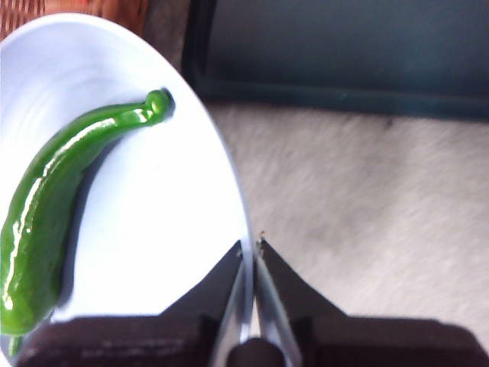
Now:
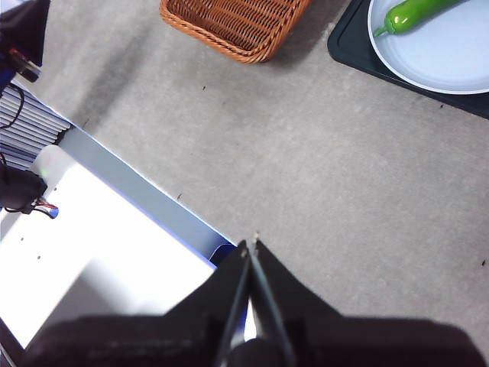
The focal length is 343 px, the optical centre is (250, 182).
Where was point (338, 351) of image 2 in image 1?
on the gripper
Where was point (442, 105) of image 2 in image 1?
[386, 122]
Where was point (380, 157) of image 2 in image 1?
[321, 244]
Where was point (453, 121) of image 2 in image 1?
[416, 148]
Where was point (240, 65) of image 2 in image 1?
hidden
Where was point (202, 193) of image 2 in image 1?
hidden
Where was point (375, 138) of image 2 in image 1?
[302, 213]
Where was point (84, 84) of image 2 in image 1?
out of view
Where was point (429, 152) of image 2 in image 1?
[395, 216]
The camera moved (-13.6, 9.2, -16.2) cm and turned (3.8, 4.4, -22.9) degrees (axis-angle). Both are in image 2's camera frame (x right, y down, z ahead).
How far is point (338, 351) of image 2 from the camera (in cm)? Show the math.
In image 1: it moves with the camera, so can't triangulate
Estimated depth ≈ 5.3 cm
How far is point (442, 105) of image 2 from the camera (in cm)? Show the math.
In image 1: (386, 122)
Lens distortion: small
Corrected for the turn = (386, 122) rotated by (-3.8, -4.4, 22.9) degrees = (364, 196)
Disparity in y = 196 − 105 = 91 px
Pixels from centre = 196 − 182 = 14 px
Depth = (focal length × move down − pixels from centre × move ahead) ÷ disparity = (343 × 9.2 − 14 × (-16.2)) ÷ 91 = (3155.6 − (-226.8)) ÷ 91 = 3382.4 ÷ 91 = 37.2 cm
